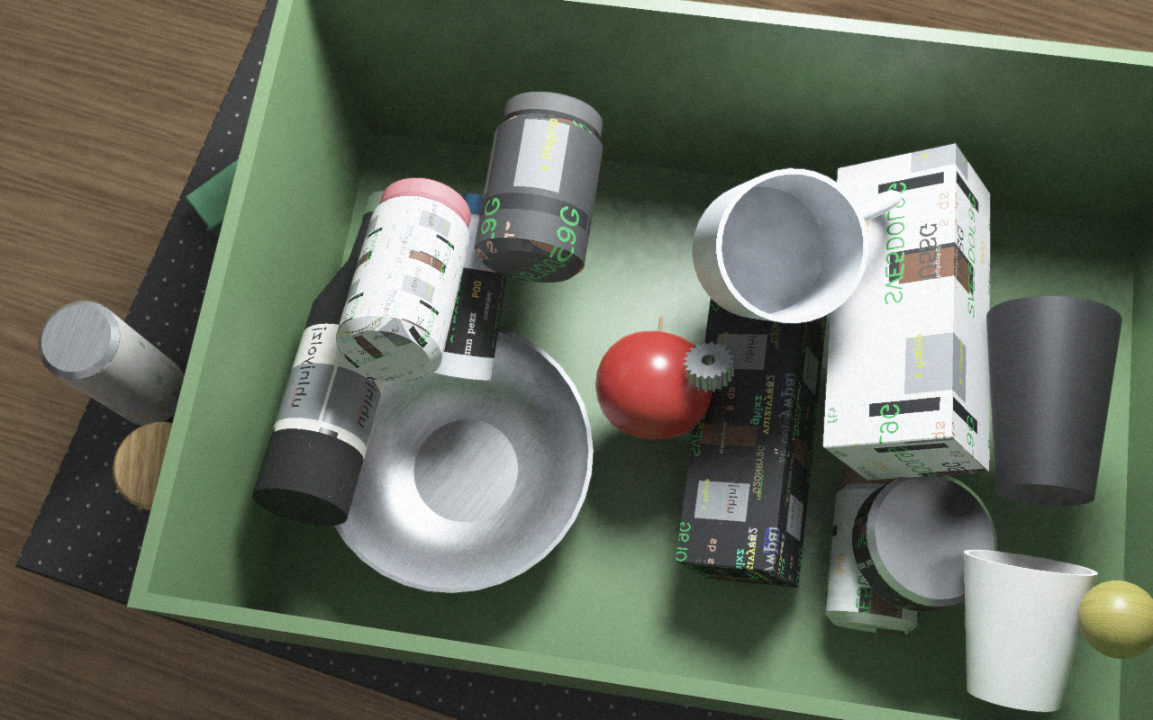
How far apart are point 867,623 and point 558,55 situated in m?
0.419

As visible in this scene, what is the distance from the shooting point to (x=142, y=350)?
33.20 inches

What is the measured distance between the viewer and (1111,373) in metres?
0.744

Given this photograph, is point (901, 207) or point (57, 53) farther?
point (57, 53)

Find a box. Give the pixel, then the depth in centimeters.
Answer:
(754, 454), 81.6 centimeters

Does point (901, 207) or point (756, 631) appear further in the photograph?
point (756, 631)

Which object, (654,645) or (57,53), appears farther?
(57,53)

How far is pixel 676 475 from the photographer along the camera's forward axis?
2.927 ft

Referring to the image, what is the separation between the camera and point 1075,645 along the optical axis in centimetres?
72.5

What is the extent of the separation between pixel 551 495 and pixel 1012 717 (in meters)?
0.342

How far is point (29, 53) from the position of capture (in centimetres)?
174.3

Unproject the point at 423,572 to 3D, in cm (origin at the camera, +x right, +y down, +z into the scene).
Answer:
(-10.3, 14.4, 84.8)

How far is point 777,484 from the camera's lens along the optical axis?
803 mm

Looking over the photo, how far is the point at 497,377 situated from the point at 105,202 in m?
0.988

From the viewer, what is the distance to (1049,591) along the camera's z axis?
0.708 meters

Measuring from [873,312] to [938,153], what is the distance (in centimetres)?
11.1

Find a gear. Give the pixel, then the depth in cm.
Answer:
(709, 366), 77.6 cm

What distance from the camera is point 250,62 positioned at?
100.5 centimetres

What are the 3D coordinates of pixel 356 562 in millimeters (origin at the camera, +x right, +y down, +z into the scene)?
(-155, 142, 884)
